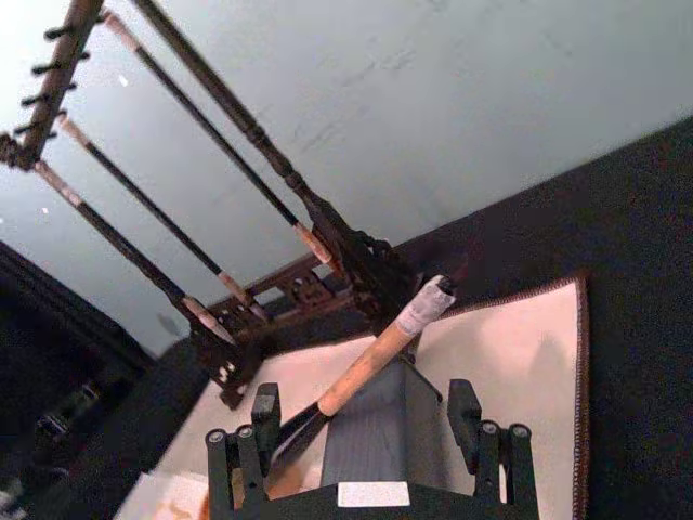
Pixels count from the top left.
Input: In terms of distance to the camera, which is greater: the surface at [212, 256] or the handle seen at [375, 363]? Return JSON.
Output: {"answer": "surface at [212, 256]"}
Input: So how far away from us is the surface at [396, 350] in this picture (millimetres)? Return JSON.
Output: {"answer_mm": 225}
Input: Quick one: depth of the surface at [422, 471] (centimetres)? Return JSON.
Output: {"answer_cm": 21.5}
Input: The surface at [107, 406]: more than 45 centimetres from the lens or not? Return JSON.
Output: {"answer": true}
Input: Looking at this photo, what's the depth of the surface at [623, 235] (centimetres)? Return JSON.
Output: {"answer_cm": 28.0}
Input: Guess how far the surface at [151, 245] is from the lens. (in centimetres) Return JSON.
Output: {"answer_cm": 75.0}
